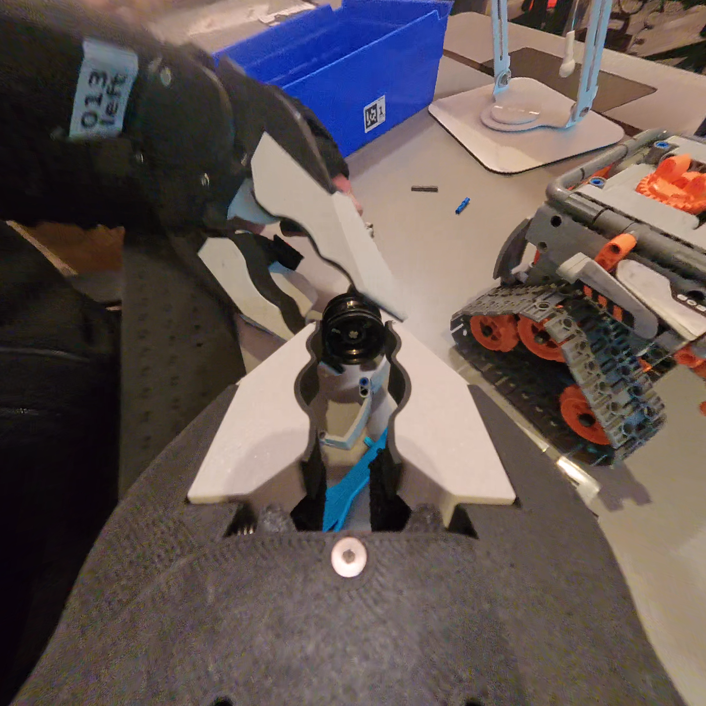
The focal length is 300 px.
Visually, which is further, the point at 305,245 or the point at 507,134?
the point at 507,134

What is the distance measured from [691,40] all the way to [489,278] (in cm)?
288.5

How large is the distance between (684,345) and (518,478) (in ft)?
0.36

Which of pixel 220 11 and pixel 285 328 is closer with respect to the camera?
pixel 285 328

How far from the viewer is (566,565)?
0.172 ft

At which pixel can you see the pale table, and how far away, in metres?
[428,244], 0.303 metres

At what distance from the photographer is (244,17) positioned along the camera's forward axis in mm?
1020

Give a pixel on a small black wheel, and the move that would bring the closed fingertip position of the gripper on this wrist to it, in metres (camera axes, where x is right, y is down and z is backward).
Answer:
(351, 336), offset (-0.001, 0.007, 0.012)

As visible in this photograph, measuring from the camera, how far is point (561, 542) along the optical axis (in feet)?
0.18

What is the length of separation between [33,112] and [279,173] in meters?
0.09

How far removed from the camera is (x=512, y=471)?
68 millimetres

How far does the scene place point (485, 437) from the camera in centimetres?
7.6

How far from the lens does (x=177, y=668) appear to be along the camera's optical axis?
0.04 metres

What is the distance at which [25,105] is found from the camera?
10.0 cm

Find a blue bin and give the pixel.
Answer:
(343, 72)

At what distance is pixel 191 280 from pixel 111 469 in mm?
177

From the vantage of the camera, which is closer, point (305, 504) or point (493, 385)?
point (305, 504)

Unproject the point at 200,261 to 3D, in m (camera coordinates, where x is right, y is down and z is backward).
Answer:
(-0.087, -0.052, -0.168)

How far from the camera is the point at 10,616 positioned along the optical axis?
0.17m

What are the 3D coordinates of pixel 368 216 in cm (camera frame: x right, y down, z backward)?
(1.8, -15.8, -34.2)
